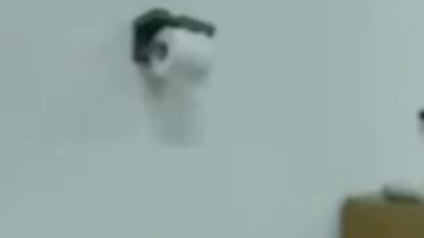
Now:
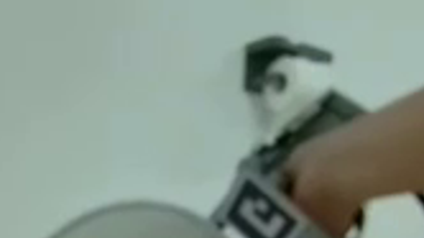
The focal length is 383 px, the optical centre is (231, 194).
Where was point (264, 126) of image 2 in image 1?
[152, 93]
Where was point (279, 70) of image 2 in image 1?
[161, 40]
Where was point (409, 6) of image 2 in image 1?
out of view
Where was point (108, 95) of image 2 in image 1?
[3, 63]
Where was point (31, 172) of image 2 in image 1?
out of view
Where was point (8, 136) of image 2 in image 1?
out of view
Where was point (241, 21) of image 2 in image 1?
out of view
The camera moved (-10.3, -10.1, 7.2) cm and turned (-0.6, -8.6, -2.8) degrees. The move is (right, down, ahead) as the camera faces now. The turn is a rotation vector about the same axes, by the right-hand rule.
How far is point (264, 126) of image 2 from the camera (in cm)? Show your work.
In image 1: (152, 93)
Lens distortion: small
Without the rotation = (152, 93) rotated by (0.6, 8.6, 2.8) degrees = (215, 88)
Disparity in x = 215 − 264 = -49 px
Pixels from centre = 215 − 231 = -16 px
Depth = (focal length × move right − pixels from centre × move ahead) ÷ disparity = (383 × (-10.3) − (-16) × 7.2) ÷ (-49) = (-3944.9 − (-115.2)) ÷ (-49) = -3829.7 ÷ (-49) = 78.2 cm
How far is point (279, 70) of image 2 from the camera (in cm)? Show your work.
In image 1: (161, 40)
Lens distortion: too large to triangulate
Depth ≈ 69.6 cm
